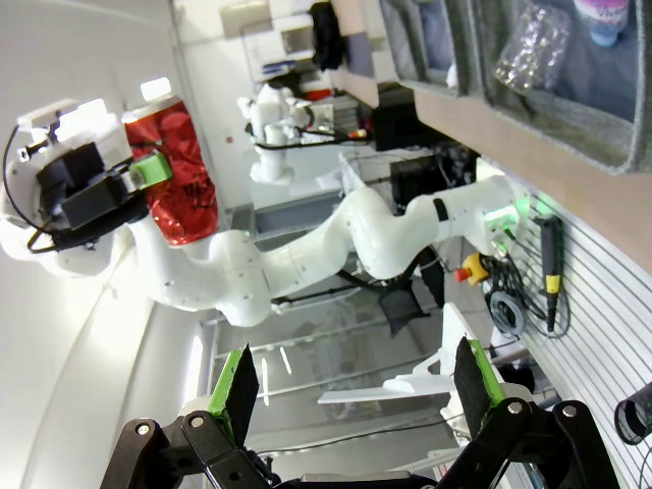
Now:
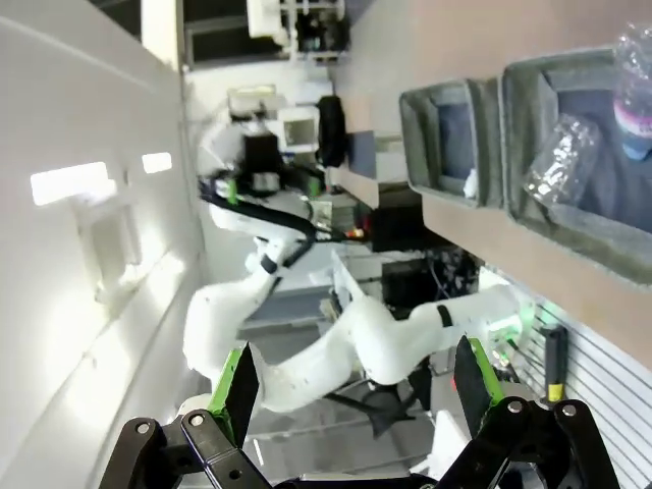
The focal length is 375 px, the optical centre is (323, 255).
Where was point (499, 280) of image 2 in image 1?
[496, 171]
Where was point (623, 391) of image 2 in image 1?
[618, 285]
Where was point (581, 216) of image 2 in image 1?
[557, 103]
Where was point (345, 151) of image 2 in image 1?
[343, 53]
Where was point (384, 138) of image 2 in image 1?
[378, 37]
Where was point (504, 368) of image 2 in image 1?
[503, 258]
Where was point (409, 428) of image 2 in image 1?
[425, 323]
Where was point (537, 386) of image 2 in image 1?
[536, 278]
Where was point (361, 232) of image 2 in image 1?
[363, 132]
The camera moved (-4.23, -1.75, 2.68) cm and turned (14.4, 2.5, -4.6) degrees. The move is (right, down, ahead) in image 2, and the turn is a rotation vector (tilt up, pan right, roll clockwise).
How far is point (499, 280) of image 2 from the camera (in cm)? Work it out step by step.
Same point in image 1: (496, 171)
Lens distortion: too large to triangulate
Depth by eye ≈ 87.0 cm
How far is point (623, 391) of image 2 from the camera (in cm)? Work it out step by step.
Same point in image 1: (618, 285)
Lens distortion: too large to triangulate
Depth by eye ≈ 46.3 cm
